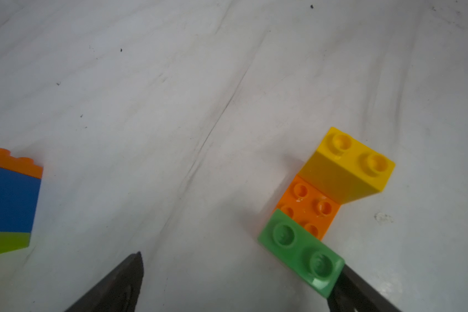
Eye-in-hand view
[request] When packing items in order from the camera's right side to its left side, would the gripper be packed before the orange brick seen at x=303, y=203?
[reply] no
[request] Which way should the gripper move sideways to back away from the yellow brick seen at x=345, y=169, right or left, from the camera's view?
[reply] left
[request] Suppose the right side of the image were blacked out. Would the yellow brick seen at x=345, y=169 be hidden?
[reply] yes
